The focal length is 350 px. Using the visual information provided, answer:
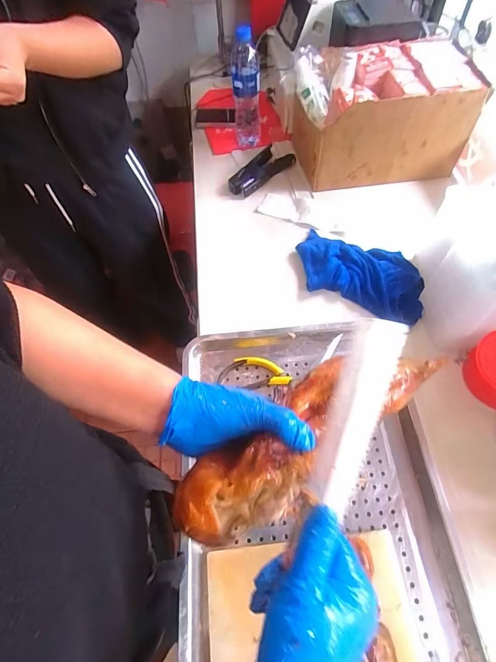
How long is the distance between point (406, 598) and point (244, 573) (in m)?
0.187

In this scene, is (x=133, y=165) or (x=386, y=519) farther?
(x=133, y=165)

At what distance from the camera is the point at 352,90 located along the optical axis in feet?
2.355

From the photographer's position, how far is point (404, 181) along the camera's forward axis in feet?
2.648

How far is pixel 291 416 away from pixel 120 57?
0.778m

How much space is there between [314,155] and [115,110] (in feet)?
1.374

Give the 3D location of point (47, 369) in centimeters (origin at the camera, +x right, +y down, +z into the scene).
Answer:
(-17.3, 3.4, 30.8)

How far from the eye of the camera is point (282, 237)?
30.03 inches

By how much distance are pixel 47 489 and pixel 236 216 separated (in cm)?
72.6

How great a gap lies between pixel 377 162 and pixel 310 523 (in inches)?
30.05

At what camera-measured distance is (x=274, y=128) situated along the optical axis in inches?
37.82

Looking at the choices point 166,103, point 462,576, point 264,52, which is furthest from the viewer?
point 166,103

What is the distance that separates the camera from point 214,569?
1.368 ft

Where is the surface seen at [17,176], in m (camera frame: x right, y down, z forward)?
(-0.452, -0.302, 0.715)

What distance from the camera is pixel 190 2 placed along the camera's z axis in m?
1.108

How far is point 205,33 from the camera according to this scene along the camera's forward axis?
120.6 centimetres

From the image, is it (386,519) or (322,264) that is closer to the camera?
(386,519)

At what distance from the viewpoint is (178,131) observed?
1.452 metres

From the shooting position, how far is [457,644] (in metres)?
0.371

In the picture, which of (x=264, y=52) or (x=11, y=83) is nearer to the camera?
(x=11, y=83)

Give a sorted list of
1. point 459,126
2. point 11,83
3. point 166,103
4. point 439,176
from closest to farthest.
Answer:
point 11,83 < point 459,126 < point 439,176 < point 166,103

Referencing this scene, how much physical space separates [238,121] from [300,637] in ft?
3.410

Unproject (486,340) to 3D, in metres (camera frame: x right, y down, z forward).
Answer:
(0.373, 0.015, 0.542)
